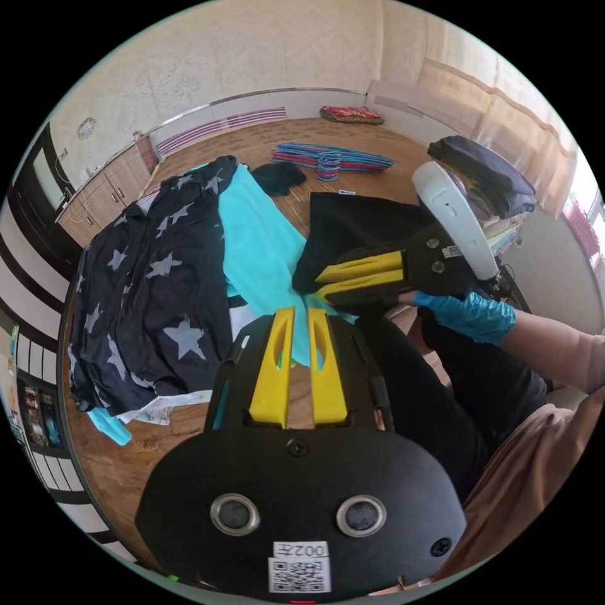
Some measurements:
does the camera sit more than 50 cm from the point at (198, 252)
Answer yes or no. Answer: no
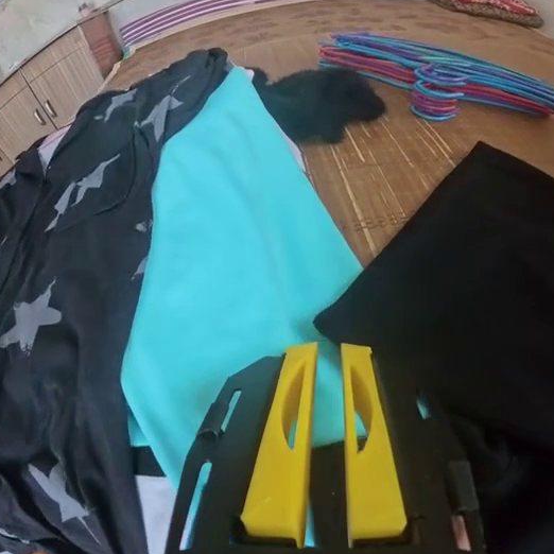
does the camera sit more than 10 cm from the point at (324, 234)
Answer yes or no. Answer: yes
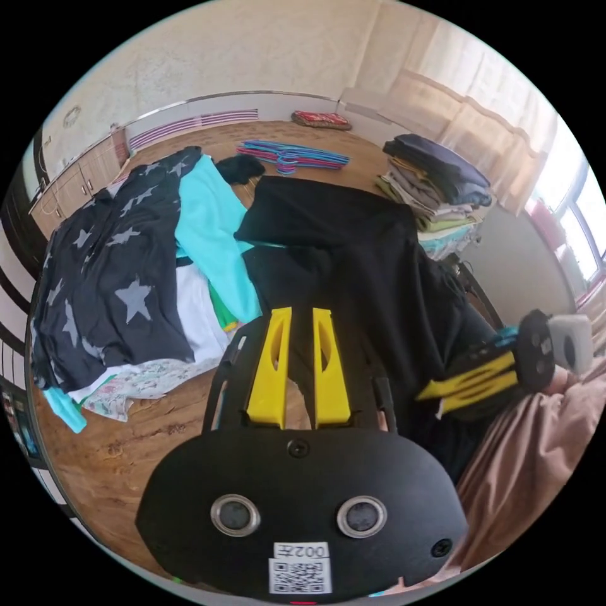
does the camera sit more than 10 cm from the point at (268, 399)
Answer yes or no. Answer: no
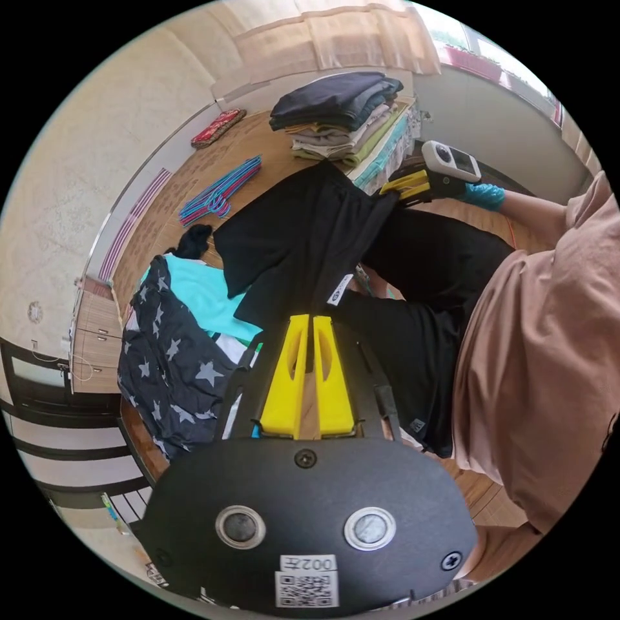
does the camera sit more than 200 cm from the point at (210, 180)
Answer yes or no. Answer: no
